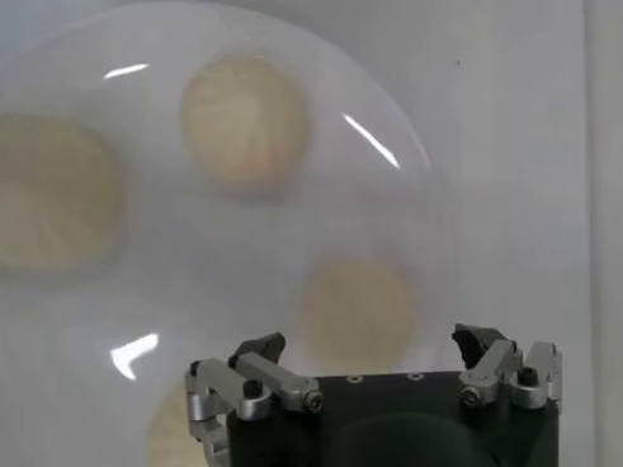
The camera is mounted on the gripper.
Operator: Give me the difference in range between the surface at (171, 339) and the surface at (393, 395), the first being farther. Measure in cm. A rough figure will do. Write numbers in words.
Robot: Twelve centimetres.
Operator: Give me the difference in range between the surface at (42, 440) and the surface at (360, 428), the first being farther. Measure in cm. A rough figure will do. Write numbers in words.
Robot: Eleven centimetres.
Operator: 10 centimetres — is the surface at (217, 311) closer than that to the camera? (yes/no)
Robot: No.
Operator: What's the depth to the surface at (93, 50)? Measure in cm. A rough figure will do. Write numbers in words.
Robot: Twenty-five centimetres.
